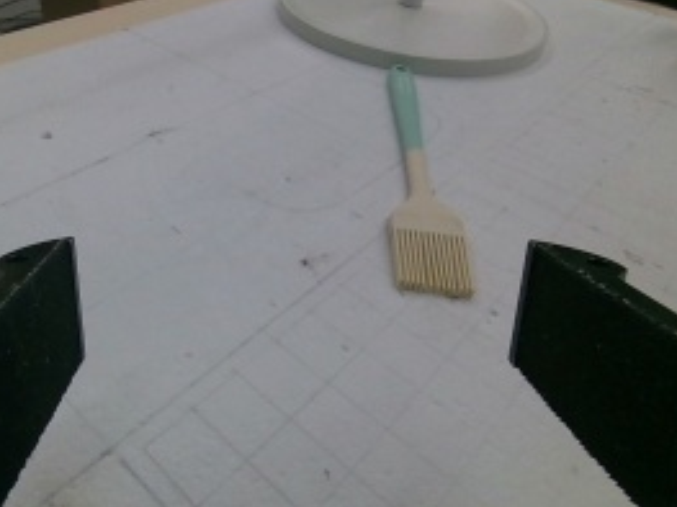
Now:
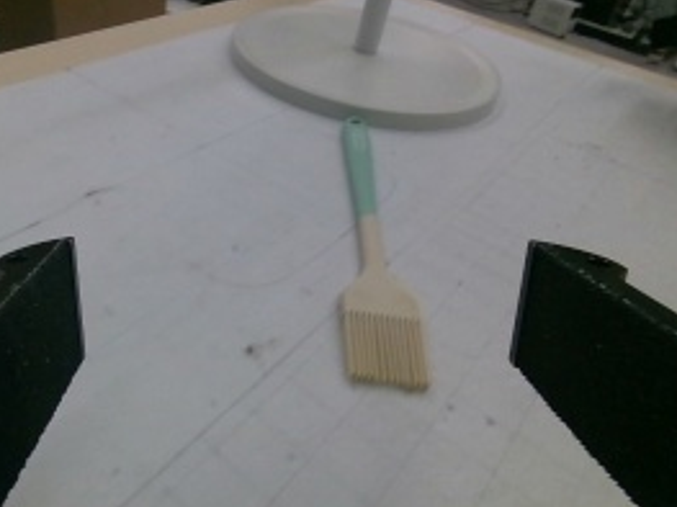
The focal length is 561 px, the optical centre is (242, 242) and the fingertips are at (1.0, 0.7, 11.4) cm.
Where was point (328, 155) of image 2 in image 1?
[375, 99]
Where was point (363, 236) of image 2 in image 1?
[409, 168]
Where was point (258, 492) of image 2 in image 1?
[316, 374]
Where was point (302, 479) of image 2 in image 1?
[356, 366]
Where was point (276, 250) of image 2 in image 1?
[327, 180]
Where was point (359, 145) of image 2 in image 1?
[404, 89]
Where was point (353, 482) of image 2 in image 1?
[403, 369]
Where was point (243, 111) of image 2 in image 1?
[292, 62]
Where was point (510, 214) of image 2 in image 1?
[557, 150]
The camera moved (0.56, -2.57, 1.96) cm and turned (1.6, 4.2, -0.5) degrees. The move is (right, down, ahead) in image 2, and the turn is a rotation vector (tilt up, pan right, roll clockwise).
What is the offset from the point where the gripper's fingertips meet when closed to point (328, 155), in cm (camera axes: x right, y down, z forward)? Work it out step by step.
In image 1: (375, 99)
Lens distortion: small
Corrected for the turn = (375, 99) rotated by (-1.6, -4.2, 0.5) degrees = (333, 118)
Disparity in y = 118 − 155 = -37 px
Pixels from centre = 118 − 242 = -124 px
Depth = (focal length × move down − pixels from centre × move ahead) ÷ disparity = (561 × (-2.57) − (-124) × 1.96) ÷ (-37) = (-1441.77 − (-243.04)) ÷ (-37) = -1198.73 ÷ (-37) = 32.4 cm
Right of the camera = (x − centre x) × depth ÷ focal length = (328 − 242) × 32.4 ÷ 561 = 5.0 cm
Down from the camera = (y − centre y) × depth ÷ focal length = (155 − 242) × 32.4 ÷ 561 = -5.0 cm
From the fingertips = (right, down, depth) − fingertips = (5.0, -5.0, 32.4) − (1.0, 0.7, 11.4) = (4.0, -5.7, 21.0) cm
Is that point where the fingertips would close? no
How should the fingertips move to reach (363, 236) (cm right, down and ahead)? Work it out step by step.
In image 1: (409, 168)
Lens distortion: small
Corrected for the turn = (409, 168) rotated by (-1.6, -4.2, 0.5) degrees = (365, 186)
Disparity in y = 186 − 236 = -50 px
Pixels from centre = 186 − 242 = -56 px
Depth = (focal length × move down − pixels from centre × move ahead) ÷ disparity = (561 × (-2.57) − (-56) × 1.96) ÷ (-50) = (-1441.77 − (-109.76)) ÷ (-50) = -1332.01 ÷ (-50) = 26.6 cm
Right of the camera = (x − centre x) × depth ÷ focal length = (363 − 242) × 26.6 ÷ 561 = 5.7 cm
Down from the camera = (y − centre y) × depth ÷ focal length = (236 − 242) × 26.6 ÷ 561 = -0.3 cm
From the fingertips = (right, down, depth) − fingertips = (5.7, -0.3, 26.6) − (1.0, 0.7, 11.4) = (4.7, -1.0, 15.2) cm
Is that point where the fingertips would close? no
